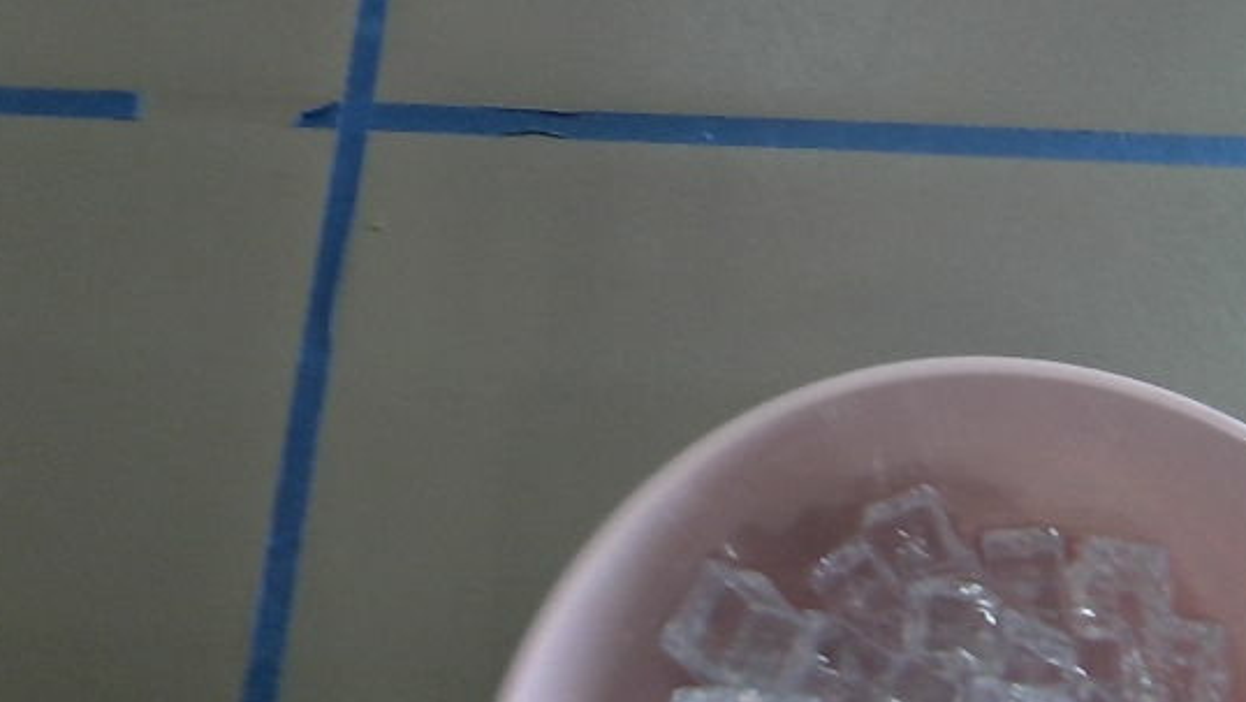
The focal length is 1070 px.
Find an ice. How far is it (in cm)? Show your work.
Pixel: (735, 633)
Opposite edges: (686, 597), (793, 667)
Size in the image = √((793 - 686)² + (667 - 597)²) = 128 px
Actual size ≈ 3.0 cm
Distance from the camera = focal length · actual size / size in the image = 1070 · 3.0 / 128 = 25.1 cm
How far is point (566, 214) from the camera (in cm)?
33.3
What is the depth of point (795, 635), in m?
0.257
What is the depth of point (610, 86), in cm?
34.6
